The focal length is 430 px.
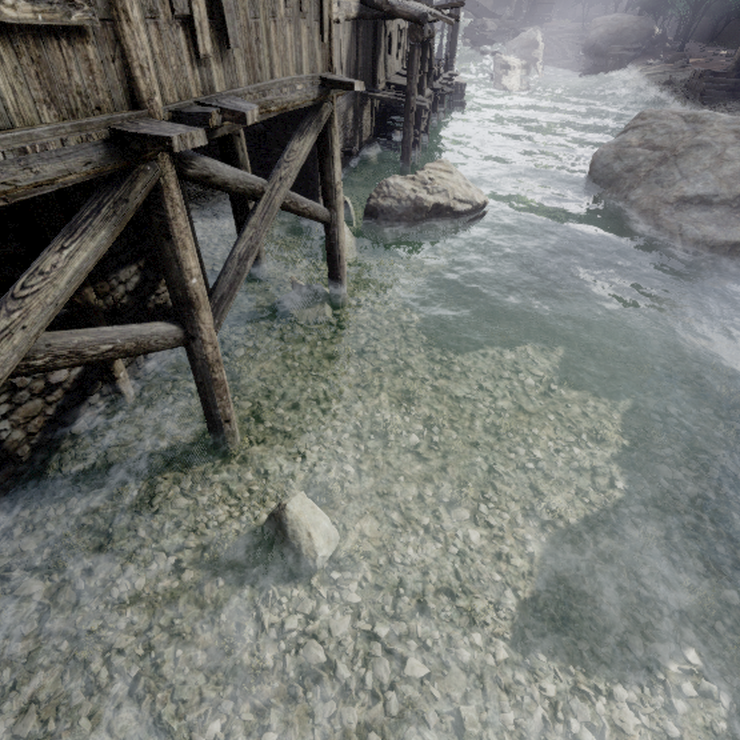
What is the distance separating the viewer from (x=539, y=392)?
8571 millimetres

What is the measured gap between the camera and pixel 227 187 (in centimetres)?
554

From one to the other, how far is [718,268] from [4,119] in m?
15.7

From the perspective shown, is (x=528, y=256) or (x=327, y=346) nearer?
(x=327, y=346)

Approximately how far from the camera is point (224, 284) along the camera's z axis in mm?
5752

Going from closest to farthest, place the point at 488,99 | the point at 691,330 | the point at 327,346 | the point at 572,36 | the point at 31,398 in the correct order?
the point at 31,398, the point at 327,346, the point at 691,330, the point at 488,99, the point at 572,36

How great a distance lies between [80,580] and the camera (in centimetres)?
514

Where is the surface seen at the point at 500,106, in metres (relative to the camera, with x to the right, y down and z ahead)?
(9.46, -19.20, 31.26)

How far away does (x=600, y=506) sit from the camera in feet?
21.9

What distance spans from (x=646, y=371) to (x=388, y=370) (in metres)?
5.49

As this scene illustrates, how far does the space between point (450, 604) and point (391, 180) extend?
11140mm

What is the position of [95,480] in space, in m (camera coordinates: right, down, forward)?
(-4.00, 1.61, 6.11)

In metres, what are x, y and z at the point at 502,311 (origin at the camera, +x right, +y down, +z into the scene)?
(3.30, -1.47, 10.79)

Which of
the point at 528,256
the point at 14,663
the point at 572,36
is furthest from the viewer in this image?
the point at 572,36

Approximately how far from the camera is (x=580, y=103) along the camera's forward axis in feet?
107

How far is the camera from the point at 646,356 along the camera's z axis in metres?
9.66

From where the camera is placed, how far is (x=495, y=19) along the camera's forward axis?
78502 mm

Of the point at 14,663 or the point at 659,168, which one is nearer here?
the point at 14,663

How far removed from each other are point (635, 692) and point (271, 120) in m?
14.6

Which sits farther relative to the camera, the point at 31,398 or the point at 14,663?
the point at 31,398

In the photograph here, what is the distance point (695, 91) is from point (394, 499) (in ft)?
131

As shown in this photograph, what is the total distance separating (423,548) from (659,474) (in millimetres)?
4323

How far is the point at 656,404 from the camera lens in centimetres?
849
